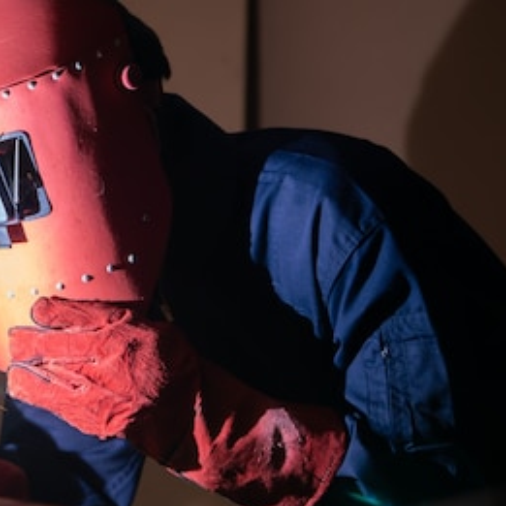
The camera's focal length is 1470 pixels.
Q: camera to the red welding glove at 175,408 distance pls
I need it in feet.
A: 4.2 feet
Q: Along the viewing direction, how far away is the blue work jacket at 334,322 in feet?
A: 4.4 feet
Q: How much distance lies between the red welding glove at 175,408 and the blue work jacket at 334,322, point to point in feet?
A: 0.6 feet
